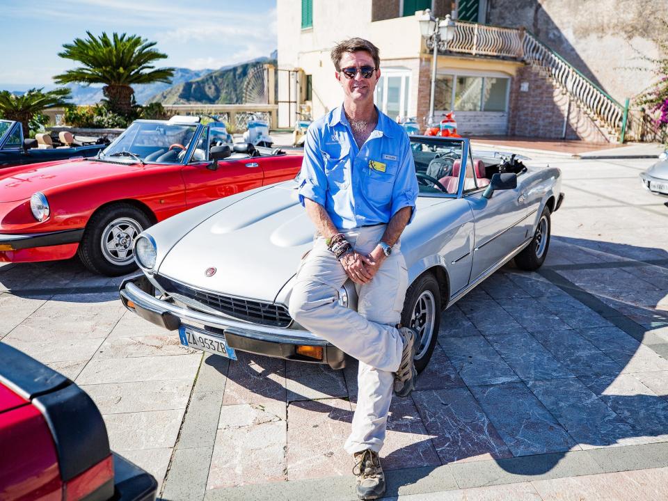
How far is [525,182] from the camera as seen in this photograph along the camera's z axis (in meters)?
4.93

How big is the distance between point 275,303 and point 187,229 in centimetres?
114

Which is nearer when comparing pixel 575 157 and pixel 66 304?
pixel 66 304

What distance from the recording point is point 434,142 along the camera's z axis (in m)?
4.37

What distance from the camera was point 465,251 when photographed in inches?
148

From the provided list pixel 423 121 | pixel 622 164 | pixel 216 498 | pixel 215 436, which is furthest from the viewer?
pixel 423 121

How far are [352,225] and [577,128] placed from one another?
20685mm

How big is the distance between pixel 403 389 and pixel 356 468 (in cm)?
45

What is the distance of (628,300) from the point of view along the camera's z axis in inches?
184

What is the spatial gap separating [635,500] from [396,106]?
65.9 feet

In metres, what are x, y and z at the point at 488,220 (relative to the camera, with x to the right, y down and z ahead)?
(1.22, -0.24, 4.10)

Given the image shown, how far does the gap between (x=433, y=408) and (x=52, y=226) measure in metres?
3.62

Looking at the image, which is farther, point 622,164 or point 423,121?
point 423,121

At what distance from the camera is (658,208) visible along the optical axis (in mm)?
8461

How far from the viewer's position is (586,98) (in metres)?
20.1

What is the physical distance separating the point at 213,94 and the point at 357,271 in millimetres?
79514

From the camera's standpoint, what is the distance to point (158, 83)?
17.8m

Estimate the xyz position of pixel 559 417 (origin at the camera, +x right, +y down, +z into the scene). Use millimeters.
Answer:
(1277, 947, 2949)

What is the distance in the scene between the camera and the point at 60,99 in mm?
15125

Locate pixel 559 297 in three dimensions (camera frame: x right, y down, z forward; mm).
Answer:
(2039, 424, 4707)

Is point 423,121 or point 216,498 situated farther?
point 423,121

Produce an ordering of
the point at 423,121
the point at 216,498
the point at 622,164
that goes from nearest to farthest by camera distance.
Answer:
the point at 216,498, the point at 622,164, the point at 423,121

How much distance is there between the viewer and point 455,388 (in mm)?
3225
